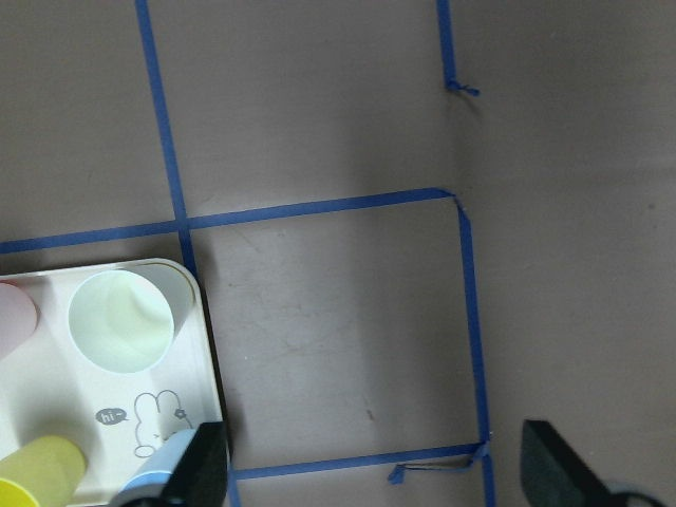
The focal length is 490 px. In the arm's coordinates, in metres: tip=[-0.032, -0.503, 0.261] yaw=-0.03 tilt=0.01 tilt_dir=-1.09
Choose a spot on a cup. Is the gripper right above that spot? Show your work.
Cup: at (40, 475)
Where the gripper would land: (356, 284)
Gap right in the picture ≈ -0.255 m
Gap up in the picture ≈ -0.140 m
Picture right, in the arm's axes = (cos(yaw), sin(yaw)) = (cos(-0.03), sin(-0.03)) = (1.000, -0.030)
Picture up, in the arm's axes = (-sin(yaw), cos(yaw)) = (0.030, 1.000)
Move = gap right * picture right + gap up * picture up = -0.255 * (1.000, -0.030) + (-0.140) * (0.030, 1.000) = (-0.259, -0.132) m
Target = tip + move = (-0.032, -0.503) + (-0.259, -0.132) = (-0.291, -0.635) m
Length of the move = sqrt((-0.259)^2 + (-0.132)^2) = 0.291 m
Lined up (within 0.02 m)? 0.291 >= 0.02, so no
